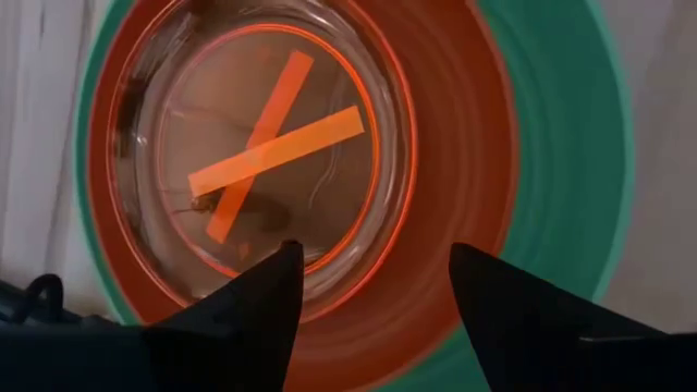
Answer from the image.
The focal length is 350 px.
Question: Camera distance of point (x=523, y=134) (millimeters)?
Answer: ~139mm

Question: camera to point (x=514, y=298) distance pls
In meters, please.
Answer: ~0.072m

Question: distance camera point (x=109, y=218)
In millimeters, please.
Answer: ~179mm

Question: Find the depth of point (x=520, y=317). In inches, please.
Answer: ~2.8in

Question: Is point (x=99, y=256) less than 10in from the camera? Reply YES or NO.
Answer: YES

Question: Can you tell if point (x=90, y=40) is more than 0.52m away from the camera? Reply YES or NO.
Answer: NO

